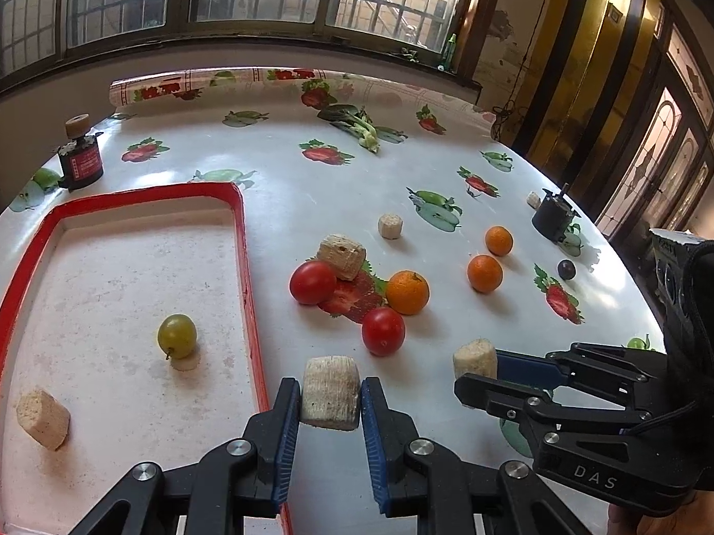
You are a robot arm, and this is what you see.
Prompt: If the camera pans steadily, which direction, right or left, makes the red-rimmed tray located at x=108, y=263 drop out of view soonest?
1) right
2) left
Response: 1) right

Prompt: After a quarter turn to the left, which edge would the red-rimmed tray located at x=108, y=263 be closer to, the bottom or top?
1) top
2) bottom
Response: 2) bottom

